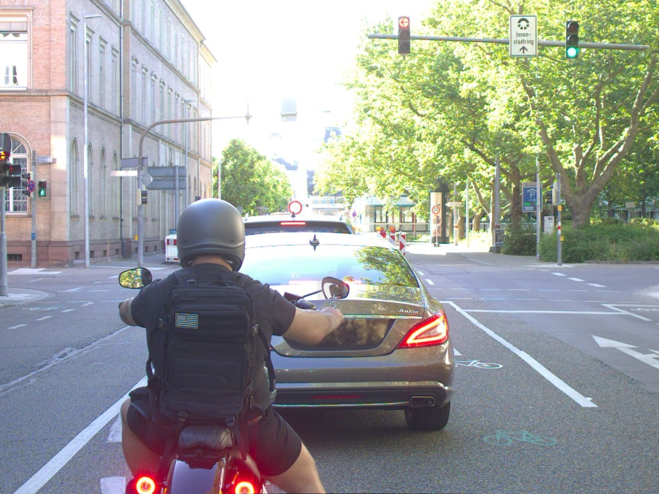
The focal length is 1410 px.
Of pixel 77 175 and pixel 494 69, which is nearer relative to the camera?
pixel 77 175

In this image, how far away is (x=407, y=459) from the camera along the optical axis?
30.1ft

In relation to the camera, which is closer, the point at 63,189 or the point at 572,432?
the point at 572,432

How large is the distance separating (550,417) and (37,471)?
4238 millimetres

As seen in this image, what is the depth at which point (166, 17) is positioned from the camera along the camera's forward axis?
6976 cm

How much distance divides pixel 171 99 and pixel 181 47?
596cm

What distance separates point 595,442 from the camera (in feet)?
32.5

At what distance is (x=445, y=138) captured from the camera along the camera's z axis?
247ft

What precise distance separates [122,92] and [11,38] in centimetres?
938

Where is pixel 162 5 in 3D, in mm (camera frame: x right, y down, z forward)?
(-8036, -11523, 67913)

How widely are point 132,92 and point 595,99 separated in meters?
20.3

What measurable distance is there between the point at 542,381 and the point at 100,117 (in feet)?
121

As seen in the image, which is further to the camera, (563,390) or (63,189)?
(63,189)

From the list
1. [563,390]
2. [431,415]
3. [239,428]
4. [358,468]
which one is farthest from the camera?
[563,390]

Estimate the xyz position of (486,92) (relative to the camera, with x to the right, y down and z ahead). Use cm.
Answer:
(666, -652, 5970)

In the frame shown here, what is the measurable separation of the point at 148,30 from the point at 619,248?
2305 centimetres

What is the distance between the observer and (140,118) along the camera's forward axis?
60.7m

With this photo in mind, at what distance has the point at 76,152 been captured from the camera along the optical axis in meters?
48.4

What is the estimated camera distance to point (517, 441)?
999 cm

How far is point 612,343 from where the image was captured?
18458 millimetres

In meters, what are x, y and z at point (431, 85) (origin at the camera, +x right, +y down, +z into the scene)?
(5.45, -8.56, 75.30)

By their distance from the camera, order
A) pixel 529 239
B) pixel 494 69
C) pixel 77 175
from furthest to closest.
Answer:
pixel 529 239, pixel 494 69, pixel 77 175

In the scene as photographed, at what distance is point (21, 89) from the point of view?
1904 inches
